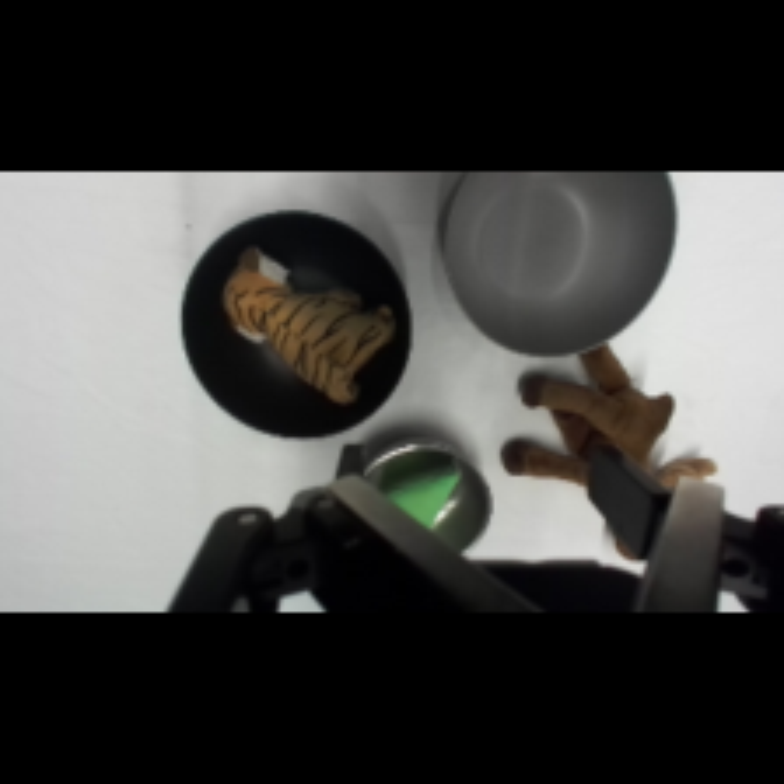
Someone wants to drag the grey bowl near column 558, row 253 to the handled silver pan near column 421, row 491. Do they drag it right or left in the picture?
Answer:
left
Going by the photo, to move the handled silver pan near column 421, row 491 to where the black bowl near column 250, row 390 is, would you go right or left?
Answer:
left
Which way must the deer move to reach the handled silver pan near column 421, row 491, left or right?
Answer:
left
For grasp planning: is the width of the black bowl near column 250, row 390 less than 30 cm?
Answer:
Yes.
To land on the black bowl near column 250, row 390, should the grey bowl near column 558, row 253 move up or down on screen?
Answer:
down
